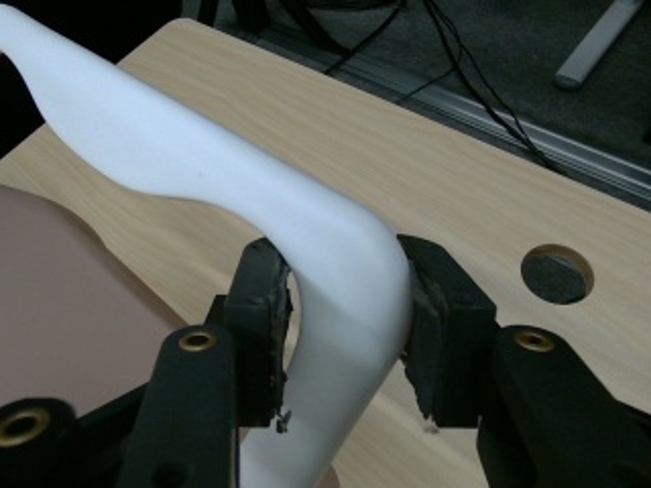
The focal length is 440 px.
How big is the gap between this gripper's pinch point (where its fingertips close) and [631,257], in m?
0.316

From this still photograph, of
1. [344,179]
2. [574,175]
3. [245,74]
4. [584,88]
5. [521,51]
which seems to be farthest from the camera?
[521,51]

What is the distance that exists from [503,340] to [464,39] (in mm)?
1521

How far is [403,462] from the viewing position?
29.0 cm

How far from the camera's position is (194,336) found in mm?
70

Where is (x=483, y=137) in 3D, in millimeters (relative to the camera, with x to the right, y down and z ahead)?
(411, -280, 1179)

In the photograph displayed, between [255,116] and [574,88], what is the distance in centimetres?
109.5

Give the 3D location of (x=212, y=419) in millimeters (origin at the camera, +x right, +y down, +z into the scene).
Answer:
(-14, 22, 53)

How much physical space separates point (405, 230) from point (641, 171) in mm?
989

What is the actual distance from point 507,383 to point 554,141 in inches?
49.15

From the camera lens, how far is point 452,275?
0.085 m

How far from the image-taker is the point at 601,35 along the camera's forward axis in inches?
49.89

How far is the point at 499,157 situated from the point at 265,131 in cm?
22.5

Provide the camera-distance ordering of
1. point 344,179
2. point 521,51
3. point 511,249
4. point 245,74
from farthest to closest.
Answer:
1. point 521,51
2. point 245,74
3. point 344,179
4. point 511,249

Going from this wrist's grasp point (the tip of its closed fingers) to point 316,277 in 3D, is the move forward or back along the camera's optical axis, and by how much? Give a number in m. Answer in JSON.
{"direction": "back", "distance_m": 0.025}

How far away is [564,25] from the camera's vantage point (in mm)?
1354

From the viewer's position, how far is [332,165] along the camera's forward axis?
16.43 inches

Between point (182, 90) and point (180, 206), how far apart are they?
6.68 inches

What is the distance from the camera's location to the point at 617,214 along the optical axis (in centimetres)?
35.5

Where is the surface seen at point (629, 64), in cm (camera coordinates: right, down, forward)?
(82.7, -49.1, 124.1)

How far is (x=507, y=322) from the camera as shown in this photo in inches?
12.79

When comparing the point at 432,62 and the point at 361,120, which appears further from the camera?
the point at 432,62

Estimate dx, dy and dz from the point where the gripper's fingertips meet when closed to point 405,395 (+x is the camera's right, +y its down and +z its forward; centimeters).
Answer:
(5.3, 9.9, 19.8)

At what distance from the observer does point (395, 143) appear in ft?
1.378

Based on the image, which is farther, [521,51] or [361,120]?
[521,51]

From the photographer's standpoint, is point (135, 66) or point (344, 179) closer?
point (344, 179)

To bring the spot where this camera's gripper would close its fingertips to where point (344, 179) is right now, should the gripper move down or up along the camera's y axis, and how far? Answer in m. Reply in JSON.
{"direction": "up", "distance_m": 0.065}
